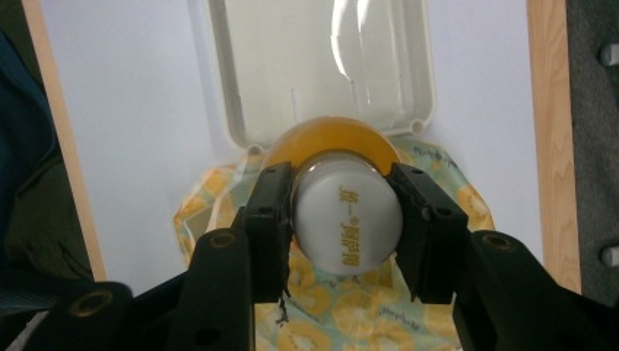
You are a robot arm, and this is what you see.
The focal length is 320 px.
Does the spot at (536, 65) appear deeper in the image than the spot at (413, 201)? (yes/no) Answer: Yes
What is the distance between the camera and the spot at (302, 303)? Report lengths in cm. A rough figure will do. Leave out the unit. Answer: 28
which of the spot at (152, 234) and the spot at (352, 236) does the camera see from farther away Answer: spot at (152, 234)
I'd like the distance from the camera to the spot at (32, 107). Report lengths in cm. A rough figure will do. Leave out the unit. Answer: 34
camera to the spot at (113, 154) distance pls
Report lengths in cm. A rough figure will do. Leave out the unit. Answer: 30
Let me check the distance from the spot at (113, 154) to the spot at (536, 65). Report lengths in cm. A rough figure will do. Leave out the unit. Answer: 49
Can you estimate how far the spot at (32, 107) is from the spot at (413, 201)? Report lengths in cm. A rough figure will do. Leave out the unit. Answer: 42
